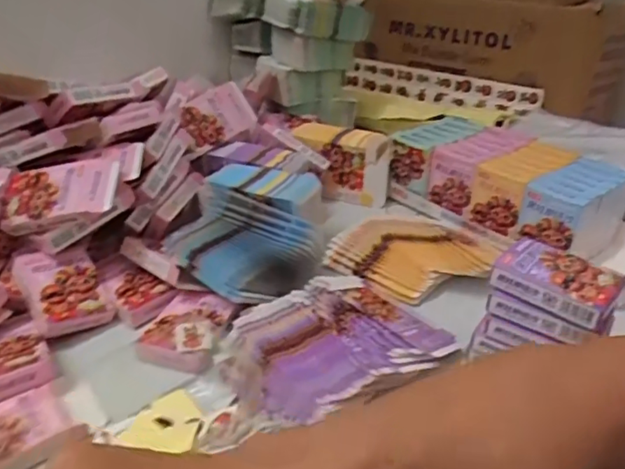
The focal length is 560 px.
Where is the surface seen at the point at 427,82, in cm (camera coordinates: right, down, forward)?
(24.7, -32.3, 119.0)

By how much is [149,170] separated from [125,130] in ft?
0.176

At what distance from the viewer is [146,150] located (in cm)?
62.3

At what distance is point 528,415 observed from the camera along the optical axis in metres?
0.279

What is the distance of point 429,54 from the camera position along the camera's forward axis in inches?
47.21

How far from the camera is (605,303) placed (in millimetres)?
419

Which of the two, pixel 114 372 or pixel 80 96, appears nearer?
pixel 114 372

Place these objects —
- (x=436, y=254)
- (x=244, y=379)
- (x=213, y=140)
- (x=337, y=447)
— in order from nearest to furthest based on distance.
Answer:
(x=337, y=447)
(x=244, y=379)
(x=436, y=254)
(x=213, y=140)

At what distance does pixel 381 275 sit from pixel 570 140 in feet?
1.402

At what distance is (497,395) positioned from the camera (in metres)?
0.286

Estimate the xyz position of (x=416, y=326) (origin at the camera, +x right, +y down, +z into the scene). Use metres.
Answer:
(0.098, 0.087, 0.528)

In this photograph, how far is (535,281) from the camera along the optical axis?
441mm

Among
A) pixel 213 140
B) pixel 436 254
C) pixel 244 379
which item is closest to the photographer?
pixel 244 379

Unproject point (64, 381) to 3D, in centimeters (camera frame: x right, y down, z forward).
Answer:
(-21.2, 12.5, 48.2)

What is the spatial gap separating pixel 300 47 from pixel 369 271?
0.401 meters

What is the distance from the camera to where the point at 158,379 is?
511 mm

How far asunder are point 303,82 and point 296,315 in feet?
1.738

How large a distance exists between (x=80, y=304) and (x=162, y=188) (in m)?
0.163

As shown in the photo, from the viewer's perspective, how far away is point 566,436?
28.2 centimetres

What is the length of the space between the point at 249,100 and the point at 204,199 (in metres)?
0.202

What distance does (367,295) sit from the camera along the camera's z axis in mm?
560

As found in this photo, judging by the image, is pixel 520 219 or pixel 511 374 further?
pixel 520 219

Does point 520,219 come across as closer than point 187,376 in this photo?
No
